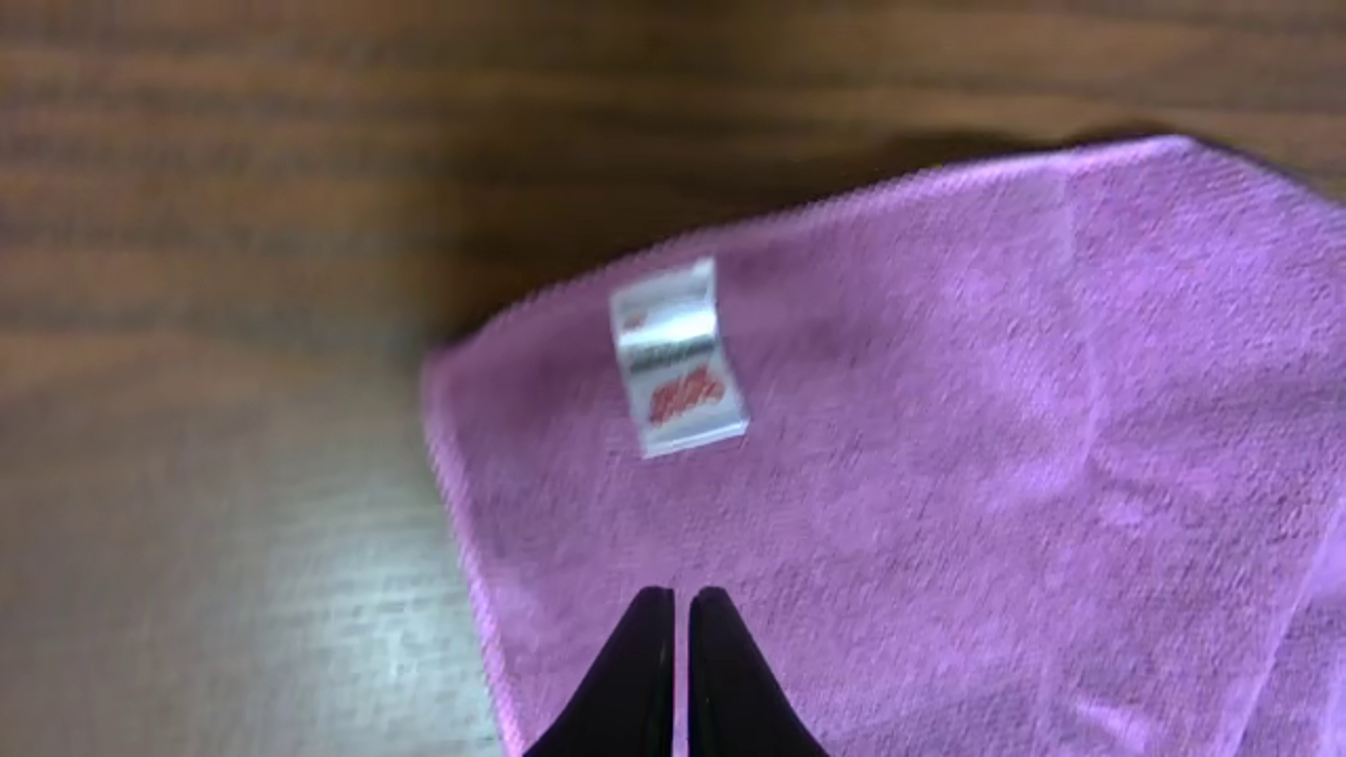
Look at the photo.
Operator: Which direction, right or left, would a camera pan that heads away from the purple cloth at x=1006, y=524?
(A) left (B) right
Robot: (A) left
Operator: Swinging the camera right or left would put the purple cloth at x=1006, y=524 closer to the centre of view. Which is it?
(A) right (B) left
Robot: (A) right
